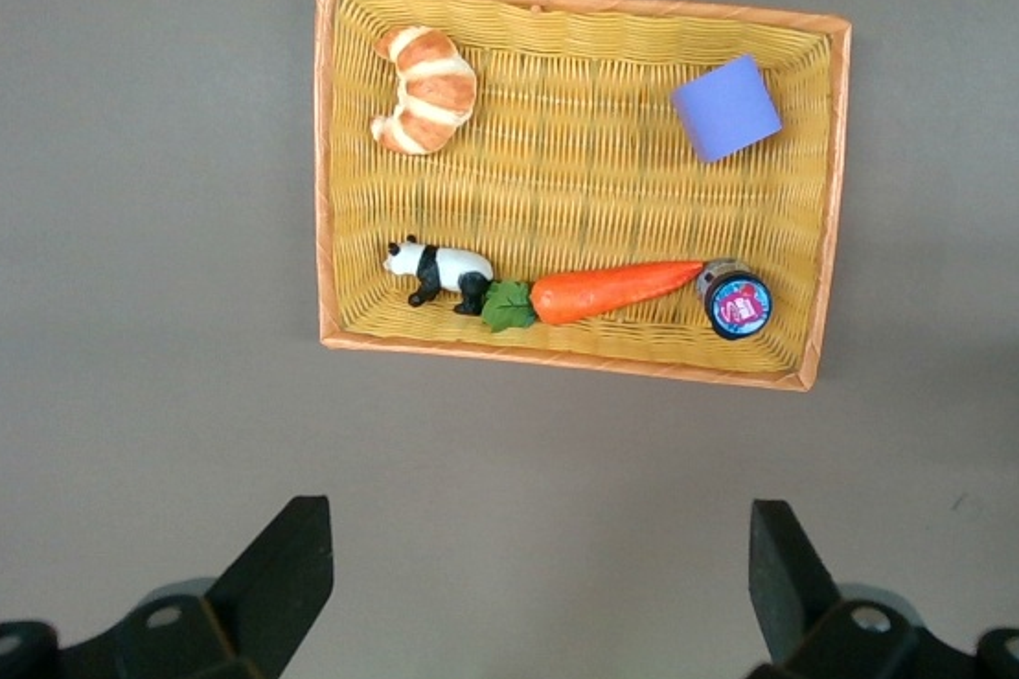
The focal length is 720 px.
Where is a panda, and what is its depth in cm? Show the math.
Pixel: (462, 273)
Edge pixels: (385, 264), (486, 291)
Apparent span = sqrt((486 - 385)^2 + (291 - 264)^2) = 105 px
Actual span: about 8.7 cm
Distance = focal length * actual span / apparent span = 720 * 8.7 / 105 = 59.7 cm
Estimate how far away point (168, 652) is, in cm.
9.6
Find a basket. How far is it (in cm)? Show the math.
Pixel: (572, 172)
Edge pixels: (317, 160), (840, 204)
Apparent span = sqrt((840 - 317)^2 + (204 - 160)^2) = 525 px
Actual span: about 39.7 cm
Distance = focal length * actual span / apparent span = 720 * 39.7 / 525 = 54.4 cm
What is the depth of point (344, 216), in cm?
57.3
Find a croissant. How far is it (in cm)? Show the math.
Pixel: (438, 81)
Edge pixels: (420, 152), (428, 27)
Apparent span = sqrt((428 - 420)^2 + (152 - 27)^2) = 125 px
Actual span: about 9.5 cm
Distance = focal length * actual span / apparent span = 720 * 9.5 / 125 = 54.7 cm
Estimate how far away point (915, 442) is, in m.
0.625
